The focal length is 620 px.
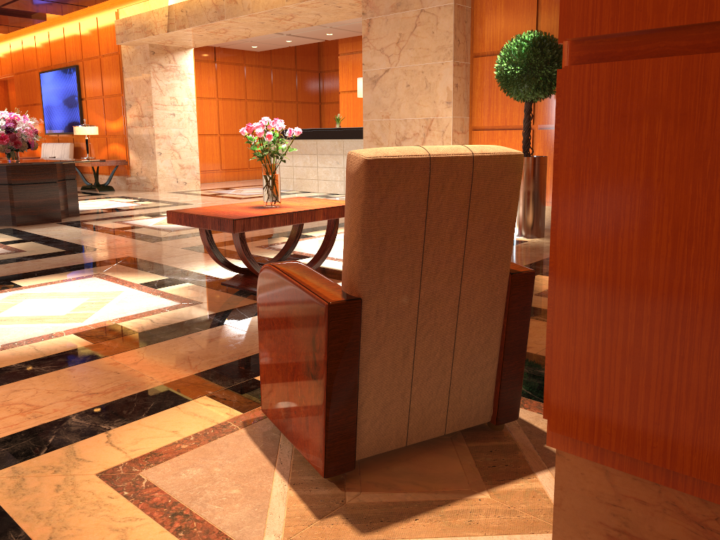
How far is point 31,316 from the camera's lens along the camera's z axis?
11.7ft

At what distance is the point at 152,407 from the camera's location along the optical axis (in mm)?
2342

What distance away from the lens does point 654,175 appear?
3.65 feet

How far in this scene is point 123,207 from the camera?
9326mm

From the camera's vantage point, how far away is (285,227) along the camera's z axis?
699 centimetres

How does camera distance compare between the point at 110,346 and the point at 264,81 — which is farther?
the point at 264,81

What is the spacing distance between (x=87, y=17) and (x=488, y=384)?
1347cm

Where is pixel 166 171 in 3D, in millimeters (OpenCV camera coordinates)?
(-3738, -1426, 12024)

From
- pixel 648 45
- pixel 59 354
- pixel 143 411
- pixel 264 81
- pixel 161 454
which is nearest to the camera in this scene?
pixel 648 45

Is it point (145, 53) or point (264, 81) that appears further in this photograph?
point (264, 81)

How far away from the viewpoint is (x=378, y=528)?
1.60 meters

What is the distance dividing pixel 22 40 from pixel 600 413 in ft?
56.7

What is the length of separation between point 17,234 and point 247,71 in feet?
28.9

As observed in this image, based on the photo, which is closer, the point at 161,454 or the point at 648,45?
the point at 648,45

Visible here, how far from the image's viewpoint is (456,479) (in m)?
1.83

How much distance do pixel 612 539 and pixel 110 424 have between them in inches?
66.0

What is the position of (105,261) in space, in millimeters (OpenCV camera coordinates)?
(-2105, 139, 5146)

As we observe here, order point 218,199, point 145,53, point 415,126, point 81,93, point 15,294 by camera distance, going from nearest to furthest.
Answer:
point 15,294, point 415,126, point 218,199, point 145,53, point 81,93

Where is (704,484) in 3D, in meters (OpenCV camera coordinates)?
(0.64, 0.44, 1.15)

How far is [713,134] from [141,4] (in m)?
12.2

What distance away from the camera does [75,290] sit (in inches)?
165

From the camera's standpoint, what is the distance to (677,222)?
3.61 feet

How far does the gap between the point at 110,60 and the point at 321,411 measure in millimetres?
12482
